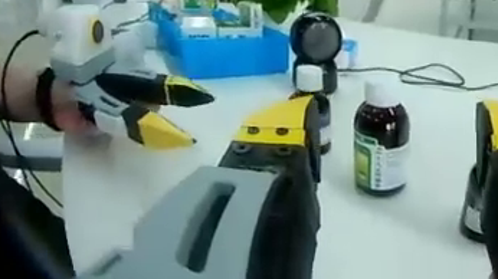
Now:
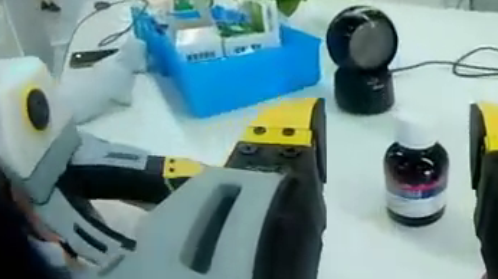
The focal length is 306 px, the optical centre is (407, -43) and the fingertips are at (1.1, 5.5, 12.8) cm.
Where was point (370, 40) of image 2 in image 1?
[320, 38]
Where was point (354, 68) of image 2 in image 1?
[306, 59]
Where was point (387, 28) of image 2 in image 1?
[335, 30]
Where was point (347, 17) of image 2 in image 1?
[306, 18]
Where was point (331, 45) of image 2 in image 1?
[292, 39]
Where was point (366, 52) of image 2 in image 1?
[316, 47]
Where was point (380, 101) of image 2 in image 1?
[323, 86]
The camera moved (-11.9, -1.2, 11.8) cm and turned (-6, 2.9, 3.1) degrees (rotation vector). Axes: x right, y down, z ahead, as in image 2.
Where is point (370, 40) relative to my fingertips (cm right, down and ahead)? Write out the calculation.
Same point in image 1: (320, 38)
Lens distortion: too large to triangulate
Depth by eye ≈ 36.9 cm
Right of the camera ≈ -4.6 cm
Down from the camera ≈ 10.4 cm
Offset = (right, down, depth) − fingertips = (-4.6, 10.4, 36.9) − (1.1, 5.5, 12.8) = (-5.7, 4.9, 24.1) cm
Between the fingers? no
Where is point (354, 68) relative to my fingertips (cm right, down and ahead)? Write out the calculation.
Same point in image 1: (306, 59)
Lens distortion: too large to triangulate
Depth by eye ≈ 36.0 cm
Right of the camera ≈ -6.6 cm
Down from the camera ≈ 13.8 cm
Offset = (right, down, depth) − fingertips = (-6.6, 13.8, 36.0) − (1.1, 5.5, 12.8) = (-7.7, 8.3, 23.2) cm
Between the fingers? no
